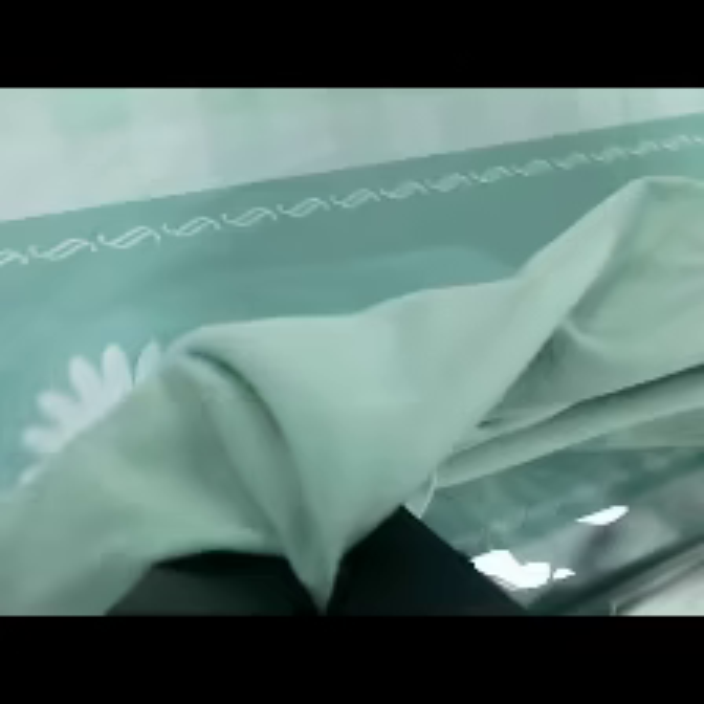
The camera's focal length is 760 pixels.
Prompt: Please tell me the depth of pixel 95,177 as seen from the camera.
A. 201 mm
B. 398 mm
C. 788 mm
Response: B

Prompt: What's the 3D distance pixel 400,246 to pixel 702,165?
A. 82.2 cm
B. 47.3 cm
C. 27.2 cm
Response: C

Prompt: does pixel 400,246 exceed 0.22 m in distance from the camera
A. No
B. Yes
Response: B

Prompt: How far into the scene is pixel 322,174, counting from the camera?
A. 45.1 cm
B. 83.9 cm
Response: A

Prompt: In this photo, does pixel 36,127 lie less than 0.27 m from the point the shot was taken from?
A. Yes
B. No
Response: B

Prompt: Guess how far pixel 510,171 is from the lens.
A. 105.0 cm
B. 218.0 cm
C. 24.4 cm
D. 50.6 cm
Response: D

